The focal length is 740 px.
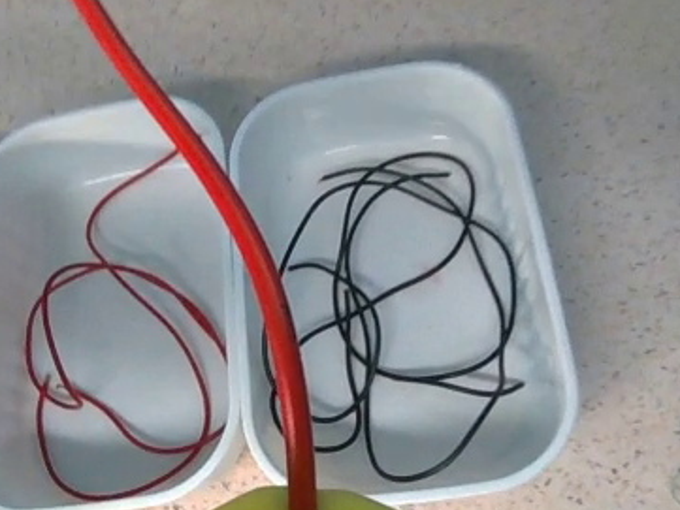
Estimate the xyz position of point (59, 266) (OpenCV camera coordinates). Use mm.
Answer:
(-189, 8, 486)

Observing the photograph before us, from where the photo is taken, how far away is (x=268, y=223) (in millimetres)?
460

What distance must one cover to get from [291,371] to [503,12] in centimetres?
48.8

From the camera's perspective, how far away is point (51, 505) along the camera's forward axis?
1.299 ft

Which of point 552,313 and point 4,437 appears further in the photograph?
point 4,437

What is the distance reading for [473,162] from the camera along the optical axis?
46.9cm

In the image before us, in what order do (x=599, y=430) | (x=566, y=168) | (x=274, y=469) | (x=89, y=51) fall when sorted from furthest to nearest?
(x=89, y=51) → (x=566, y=168) → (x=599, y=430) → (x=274, y=469)

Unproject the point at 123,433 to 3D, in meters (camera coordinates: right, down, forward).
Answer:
(-0.129, 0.106, 0.431)

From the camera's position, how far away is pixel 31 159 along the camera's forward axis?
473 millimetres

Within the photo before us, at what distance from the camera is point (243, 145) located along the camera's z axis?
43.3 cm

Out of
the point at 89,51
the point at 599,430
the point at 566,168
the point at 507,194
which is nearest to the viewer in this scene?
the point at 599,430

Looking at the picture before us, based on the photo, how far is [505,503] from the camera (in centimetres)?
39.7

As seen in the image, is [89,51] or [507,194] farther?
[89,51]

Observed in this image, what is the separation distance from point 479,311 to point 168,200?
21.7 cm

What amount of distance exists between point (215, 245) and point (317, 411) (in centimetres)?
12.8

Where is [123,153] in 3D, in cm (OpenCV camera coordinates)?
(-14.7, -6.9, 49.2)

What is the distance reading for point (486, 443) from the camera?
1.324 feet

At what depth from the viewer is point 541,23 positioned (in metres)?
0.513

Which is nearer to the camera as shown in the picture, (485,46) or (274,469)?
(274,469)

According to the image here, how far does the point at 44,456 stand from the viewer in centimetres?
43.2

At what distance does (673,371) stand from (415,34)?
279 millimetres

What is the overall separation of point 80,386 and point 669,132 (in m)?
0.400

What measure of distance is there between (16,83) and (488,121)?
1.196 ft
